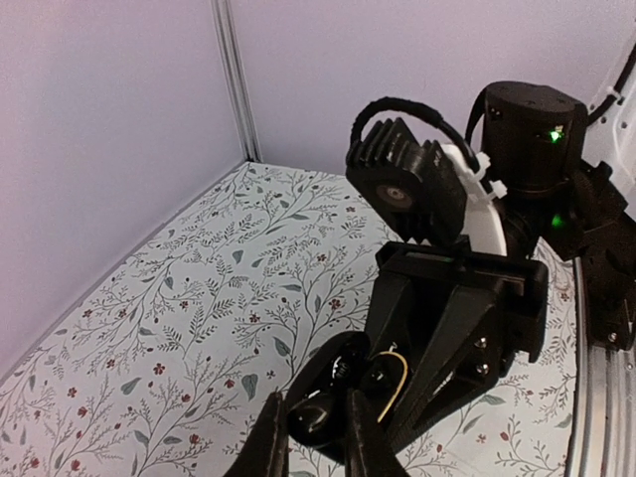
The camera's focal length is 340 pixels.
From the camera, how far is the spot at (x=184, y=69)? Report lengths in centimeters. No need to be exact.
60 cm.
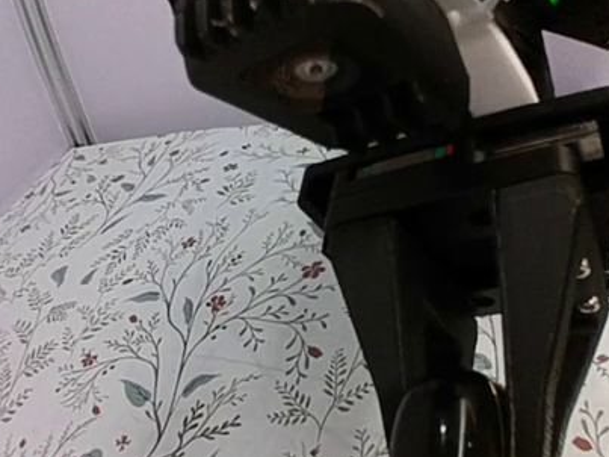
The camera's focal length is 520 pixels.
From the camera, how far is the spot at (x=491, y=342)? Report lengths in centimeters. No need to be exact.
29 cm.
